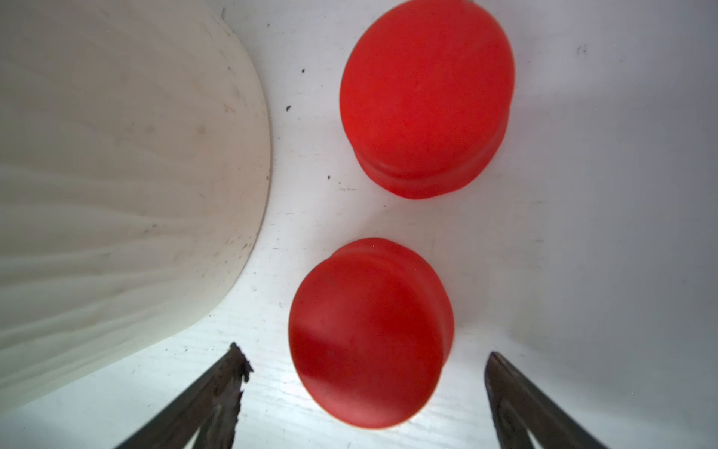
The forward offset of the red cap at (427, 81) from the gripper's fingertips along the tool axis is 4.1 cm.
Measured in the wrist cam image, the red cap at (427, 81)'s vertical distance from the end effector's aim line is 9.0 cm up.
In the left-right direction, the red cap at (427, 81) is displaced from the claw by 2.3 cm to the right.
